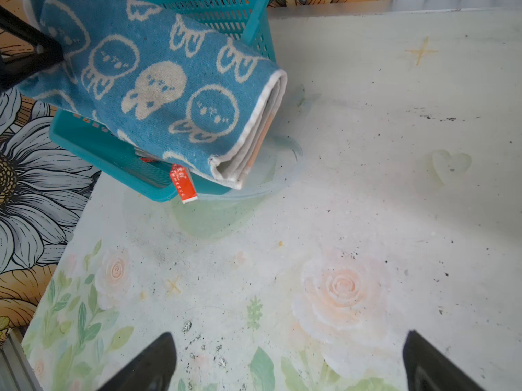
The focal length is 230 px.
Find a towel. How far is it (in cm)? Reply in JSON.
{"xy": [184, 92], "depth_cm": 23.9}
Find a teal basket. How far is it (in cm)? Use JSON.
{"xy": [236, 16], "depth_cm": 30.4}
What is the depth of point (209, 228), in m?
0.34
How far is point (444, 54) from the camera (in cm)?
26.1
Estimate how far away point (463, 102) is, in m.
0.24
